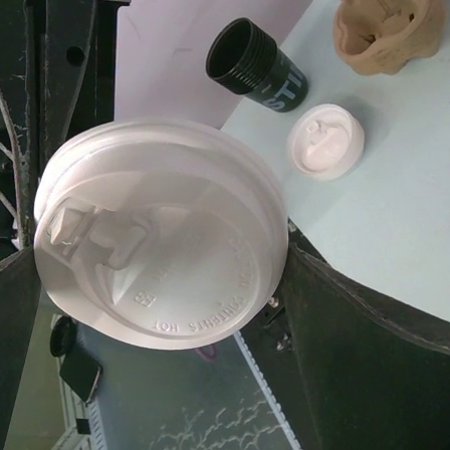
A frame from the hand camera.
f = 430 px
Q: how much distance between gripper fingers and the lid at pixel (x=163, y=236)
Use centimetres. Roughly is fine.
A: Measured from the fingertips, the lid at pixel (x=163, y=236) is 2 cm away.
